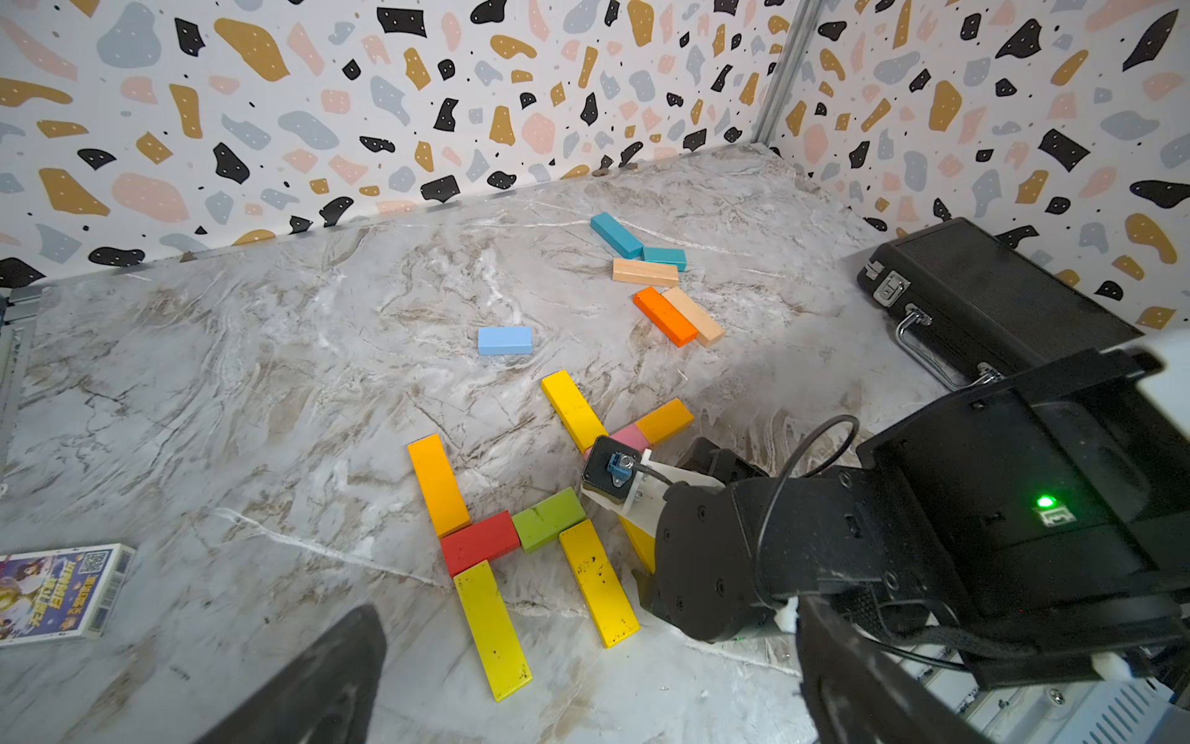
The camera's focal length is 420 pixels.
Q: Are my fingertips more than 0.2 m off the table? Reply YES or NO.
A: YES.
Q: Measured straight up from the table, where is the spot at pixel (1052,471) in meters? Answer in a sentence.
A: It's 0.262 m up.
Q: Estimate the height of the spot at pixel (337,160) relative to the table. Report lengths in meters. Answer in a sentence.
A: It's 0.065 m up.
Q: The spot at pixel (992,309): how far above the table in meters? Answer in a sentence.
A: Its height is 0.067 m.
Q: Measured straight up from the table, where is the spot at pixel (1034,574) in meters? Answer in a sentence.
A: It's 0.243 m up.
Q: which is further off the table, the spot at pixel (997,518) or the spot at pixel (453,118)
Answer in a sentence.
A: The spot at pixel (997,518) is higher.
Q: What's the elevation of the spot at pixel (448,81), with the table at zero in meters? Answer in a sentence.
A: It's 0.133 m up.
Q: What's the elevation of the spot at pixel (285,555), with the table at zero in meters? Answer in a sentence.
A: Its height is 0.000 m.
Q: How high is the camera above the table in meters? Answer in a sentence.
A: It's 0.373 m up.
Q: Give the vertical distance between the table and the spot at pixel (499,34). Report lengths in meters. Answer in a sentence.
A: It's 0.173 m up.
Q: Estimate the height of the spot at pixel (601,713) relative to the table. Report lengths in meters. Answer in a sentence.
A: It's 0.000 m up.
